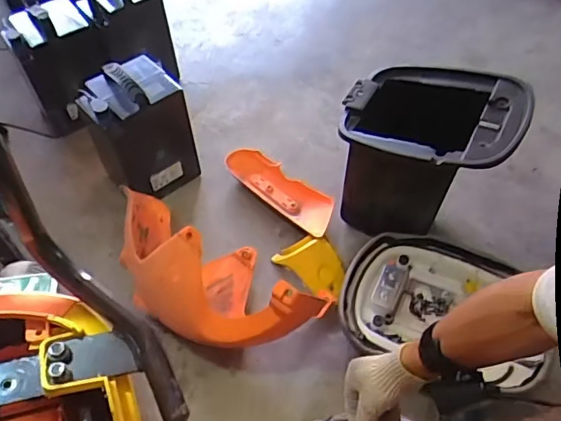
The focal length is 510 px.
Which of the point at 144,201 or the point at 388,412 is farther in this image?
the point at 144,201

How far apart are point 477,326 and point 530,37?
4.417ft

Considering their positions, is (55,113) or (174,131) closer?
(174,131)

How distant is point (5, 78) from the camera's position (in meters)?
1.46

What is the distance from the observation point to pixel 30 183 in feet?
4.18

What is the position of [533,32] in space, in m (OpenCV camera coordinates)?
(0.772, -0.544, 1.569)

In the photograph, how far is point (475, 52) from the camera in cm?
154.0

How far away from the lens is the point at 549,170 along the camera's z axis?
1238 millimetres

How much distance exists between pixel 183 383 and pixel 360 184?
48.9cm

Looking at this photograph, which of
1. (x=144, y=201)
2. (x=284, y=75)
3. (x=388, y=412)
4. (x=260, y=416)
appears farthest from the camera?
(x=284, y=75)

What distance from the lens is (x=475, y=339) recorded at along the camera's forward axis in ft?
1.73

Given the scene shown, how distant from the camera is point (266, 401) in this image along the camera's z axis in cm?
91.7

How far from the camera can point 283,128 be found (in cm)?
135.5

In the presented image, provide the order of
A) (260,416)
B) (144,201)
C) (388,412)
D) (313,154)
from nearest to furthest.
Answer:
(388,412) → (260,416) → (144,201) → (313,154)

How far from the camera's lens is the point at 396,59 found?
1606 millimetres

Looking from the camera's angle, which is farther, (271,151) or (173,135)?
(271,151)

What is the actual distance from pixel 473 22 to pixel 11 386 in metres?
1.61

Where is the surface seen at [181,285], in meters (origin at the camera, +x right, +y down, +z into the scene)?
(-0.169, 0.129, 0.878)

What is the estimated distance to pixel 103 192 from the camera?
1244mm

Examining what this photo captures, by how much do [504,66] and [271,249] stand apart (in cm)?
96.2

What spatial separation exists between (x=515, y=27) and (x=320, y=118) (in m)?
0.72

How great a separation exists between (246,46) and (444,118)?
0.91m

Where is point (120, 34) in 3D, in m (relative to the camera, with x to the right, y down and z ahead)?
(-0.404, -0.443, 1.295)
